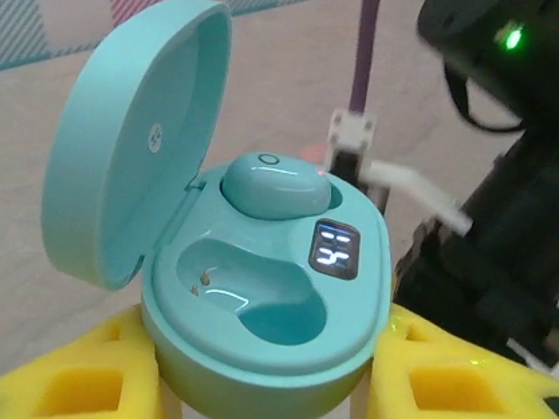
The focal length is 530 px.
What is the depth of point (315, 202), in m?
0.100
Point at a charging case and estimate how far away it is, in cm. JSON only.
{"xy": [243, 350], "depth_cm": 7.0}
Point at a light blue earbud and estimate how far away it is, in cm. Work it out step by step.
Pixel: (272, 186)
Endpoints: (221, 186), (330, 186)
Size in the image = 330 - 221 = 109 px
Actual size ~ 2.1 cm
Distance from the camera = focal length * actual size / size in the image = 530 * 2.1 / 109 = 10.2 cm
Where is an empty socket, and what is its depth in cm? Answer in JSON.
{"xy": [250, 291], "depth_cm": 8.6}
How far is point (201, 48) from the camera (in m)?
0.102
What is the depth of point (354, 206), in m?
0.106
